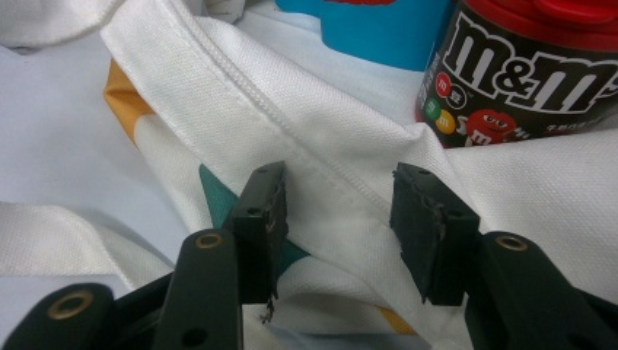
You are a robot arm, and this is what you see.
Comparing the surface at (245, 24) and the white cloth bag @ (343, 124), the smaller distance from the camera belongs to the white cloth bag @ (343, 124).
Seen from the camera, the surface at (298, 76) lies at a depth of 0.101 m.
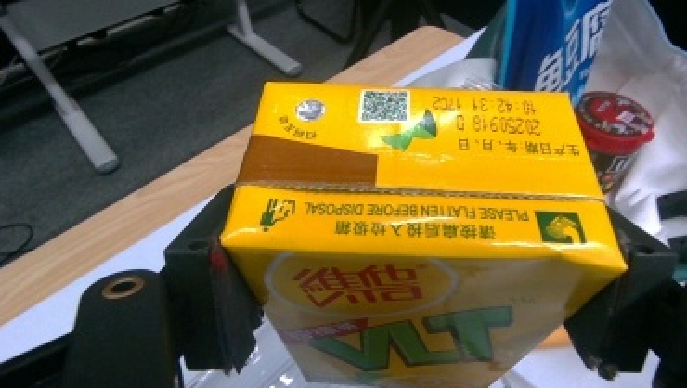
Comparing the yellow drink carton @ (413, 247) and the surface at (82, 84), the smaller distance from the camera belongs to the yellow drink carton @ (413, 247).
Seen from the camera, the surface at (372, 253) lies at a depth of 0.063 m.
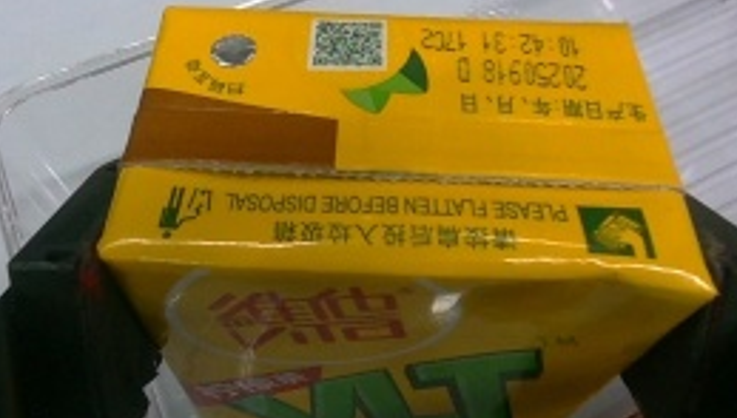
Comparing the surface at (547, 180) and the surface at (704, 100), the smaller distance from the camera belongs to the surface at (547, 180).
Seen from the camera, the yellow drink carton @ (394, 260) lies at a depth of 0.058 m.
